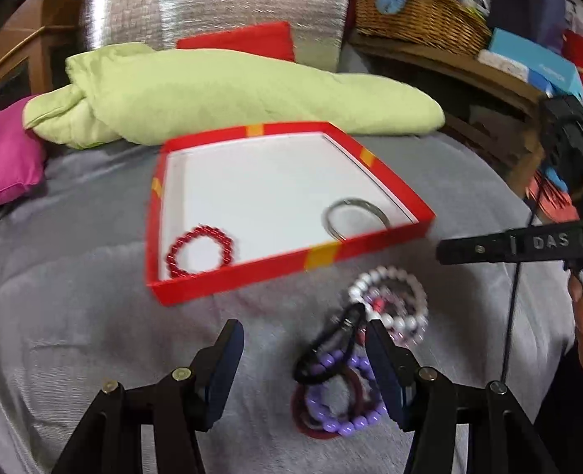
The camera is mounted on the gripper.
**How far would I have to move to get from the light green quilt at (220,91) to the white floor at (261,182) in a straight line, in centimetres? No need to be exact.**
~19 cm

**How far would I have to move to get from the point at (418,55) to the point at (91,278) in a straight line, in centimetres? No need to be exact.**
~90 cm

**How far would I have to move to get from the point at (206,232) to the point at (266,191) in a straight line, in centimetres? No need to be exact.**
~9 cm

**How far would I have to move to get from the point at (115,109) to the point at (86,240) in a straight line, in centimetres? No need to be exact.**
~21 cm

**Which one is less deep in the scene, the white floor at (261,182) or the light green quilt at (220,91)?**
the white floor

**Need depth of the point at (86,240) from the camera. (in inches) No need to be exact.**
~9 in

